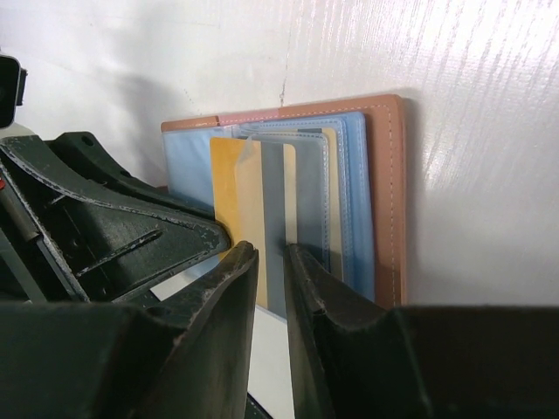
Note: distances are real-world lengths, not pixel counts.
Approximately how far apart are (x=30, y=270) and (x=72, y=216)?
0.03 metres

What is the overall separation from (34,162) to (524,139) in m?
0.20

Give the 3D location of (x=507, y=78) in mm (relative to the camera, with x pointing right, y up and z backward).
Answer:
(63, 35, -93)

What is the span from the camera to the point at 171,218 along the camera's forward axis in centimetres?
17.6

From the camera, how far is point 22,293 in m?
0.18

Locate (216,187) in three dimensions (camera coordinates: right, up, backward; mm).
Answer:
(-32, 10, -177)

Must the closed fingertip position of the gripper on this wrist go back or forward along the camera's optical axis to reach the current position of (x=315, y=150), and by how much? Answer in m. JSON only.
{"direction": "back", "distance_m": 0.019}

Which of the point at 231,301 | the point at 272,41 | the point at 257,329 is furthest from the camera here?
the point at 257,329

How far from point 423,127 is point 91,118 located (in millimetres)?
298

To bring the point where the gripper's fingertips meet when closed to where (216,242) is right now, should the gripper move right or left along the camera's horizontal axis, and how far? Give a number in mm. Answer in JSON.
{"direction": "left", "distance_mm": 29}

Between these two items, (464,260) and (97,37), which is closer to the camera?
(464,260)

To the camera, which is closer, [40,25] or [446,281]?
[446,281]

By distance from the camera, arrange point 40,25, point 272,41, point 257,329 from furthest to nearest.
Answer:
point 40,25 > point 257,329 > point 272,41

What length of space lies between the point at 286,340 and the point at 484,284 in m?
0.11

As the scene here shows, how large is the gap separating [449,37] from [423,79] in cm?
1.3

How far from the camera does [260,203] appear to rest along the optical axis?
0.16 meters

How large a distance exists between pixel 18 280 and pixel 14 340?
17.9cm

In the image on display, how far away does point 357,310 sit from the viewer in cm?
7.5

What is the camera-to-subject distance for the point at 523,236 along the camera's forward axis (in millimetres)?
99

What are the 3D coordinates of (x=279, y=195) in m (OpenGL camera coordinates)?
(0.001, 0.005, -0.149)

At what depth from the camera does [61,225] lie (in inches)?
6.86

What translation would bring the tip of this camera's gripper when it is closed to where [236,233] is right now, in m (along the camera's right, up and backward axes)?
(-0.019, 0.005, -0.027)

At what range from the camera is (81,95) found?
1.031 feet

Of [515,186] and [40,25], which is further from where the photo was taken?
[40,25]

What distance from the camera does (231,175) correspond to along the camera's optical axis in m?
0.17

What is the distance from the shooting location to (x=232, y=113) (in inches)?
6.85

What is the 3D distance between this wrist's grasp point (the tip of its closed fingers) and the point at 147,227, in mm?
71
